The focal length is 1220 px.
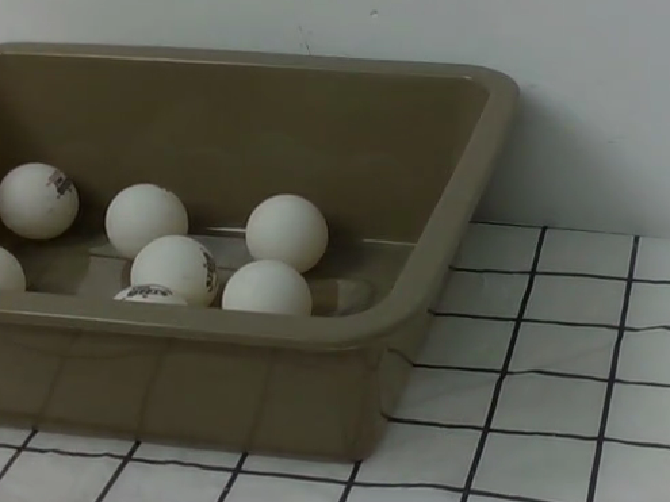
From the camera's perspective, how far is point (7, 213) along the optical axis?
652mm

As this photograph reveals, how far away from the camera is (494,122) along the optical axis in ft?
1.803

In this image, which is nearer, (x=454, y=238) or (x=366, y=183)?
(x=454, y=238)

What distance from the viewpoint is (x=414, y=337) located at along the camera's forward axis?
528 millimetres

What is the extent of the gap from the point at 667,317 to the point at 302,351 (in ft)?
0.679

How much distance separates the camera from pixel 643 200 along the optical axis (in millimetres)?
610

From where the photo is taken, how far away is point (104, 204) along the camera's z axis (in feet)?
2.236

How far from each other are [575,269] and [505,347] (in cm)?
7.2

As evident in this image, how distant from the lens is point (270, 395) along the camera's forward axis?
471 mm

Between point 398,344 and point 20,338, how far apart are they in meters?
0.144

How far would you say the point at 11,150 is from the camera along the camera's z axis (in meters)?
0.674

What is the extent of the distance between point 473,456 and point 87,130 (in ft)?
0.944

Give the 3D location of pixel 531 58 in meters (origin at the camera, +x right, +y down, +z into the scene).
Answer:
(0.094, -0.093, 0.589)

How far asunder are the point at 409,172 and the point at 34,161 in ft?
0.677

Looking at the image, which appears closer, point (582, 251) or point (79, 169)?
point (582, 251)

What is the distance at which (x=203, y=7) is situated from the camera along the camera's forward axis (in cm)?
63.6

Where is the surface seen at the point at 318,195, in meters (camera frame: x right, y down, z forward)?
(-0.008, -0.029, 0.639)

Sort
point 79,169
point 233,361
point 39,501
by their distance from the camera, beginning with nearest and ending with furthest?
point 233,361, point 39,501, point 79,169

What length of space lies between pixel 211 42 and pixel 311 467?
0.249 m

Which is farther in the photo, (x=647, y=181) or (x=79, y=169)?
(x=79, y=169)

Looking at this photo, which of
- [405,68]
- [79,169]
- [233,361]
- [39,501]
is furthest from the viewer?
[79,169]

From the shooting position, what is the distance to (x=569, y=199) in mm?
624

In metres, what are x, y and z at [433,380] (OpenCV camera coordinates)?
(0.044, 0.058, 0.540)
